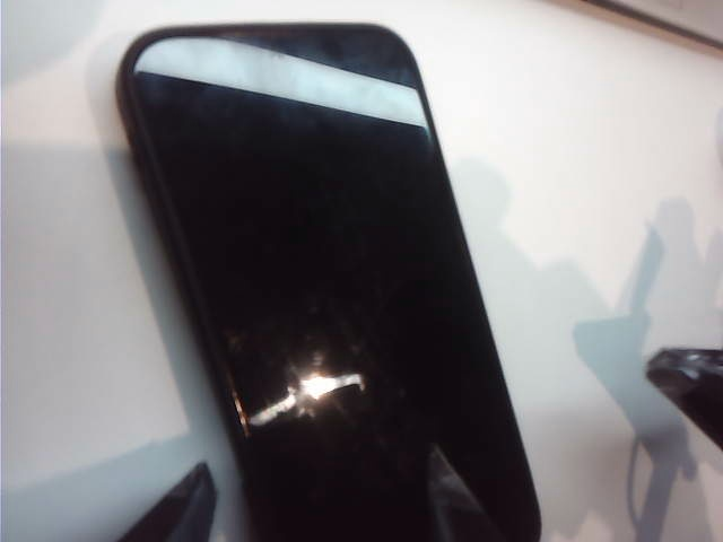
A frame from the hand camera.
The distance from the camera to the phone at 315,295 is 4.6 in.
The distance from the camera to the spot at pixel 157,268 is 4.2 in.
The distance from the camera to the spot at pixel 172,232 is 4.0 in.
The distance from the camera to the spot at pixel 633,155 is 8.8 in.
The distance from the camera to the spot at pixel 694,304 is 9.9 in.
